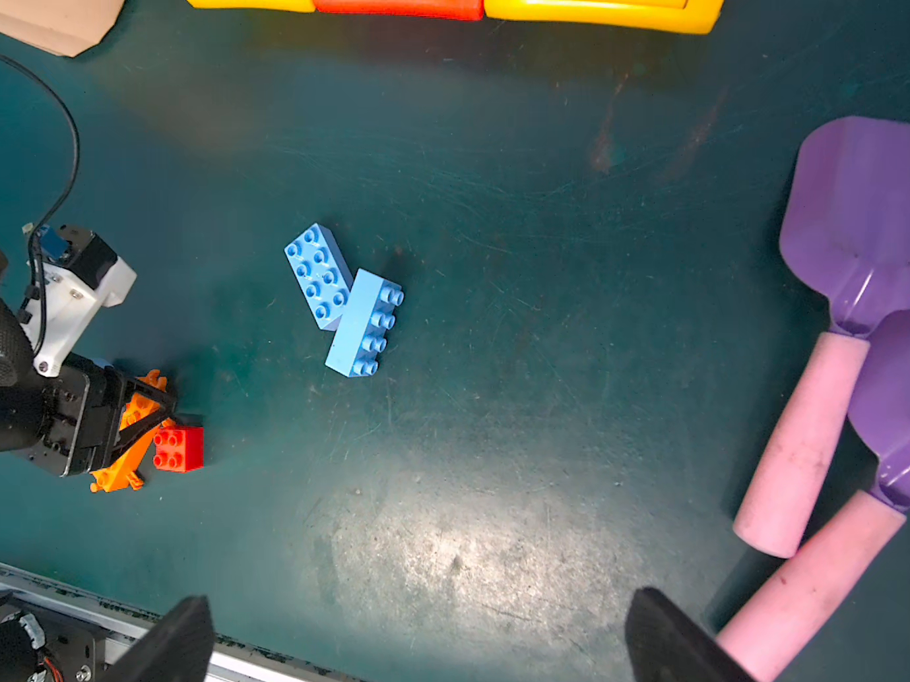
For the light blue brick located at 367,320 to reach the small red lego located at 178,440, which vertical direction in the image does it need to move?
down
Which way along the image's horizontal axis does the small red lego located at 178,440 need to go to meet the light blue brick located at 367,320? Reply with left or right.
right
